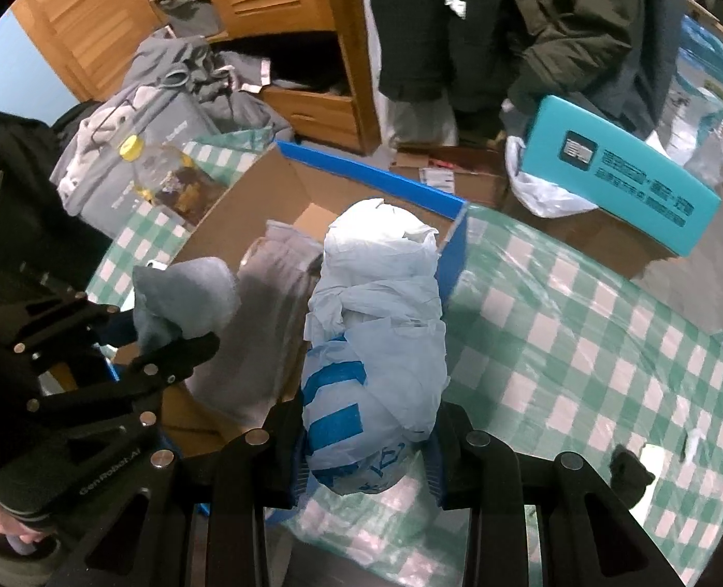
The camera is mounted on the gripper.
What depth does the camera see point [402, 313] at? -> Roughly 92 mm.
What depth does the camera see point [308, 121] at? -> Roughly 845 mm.
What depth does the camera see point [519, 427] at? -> Roughly 265 mm.
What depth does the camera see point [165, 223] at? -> Roughly 462 mm.
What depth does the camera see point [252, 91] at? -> Roughly 801 mm.
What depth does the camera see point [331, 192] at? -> Roughly 343 mm.
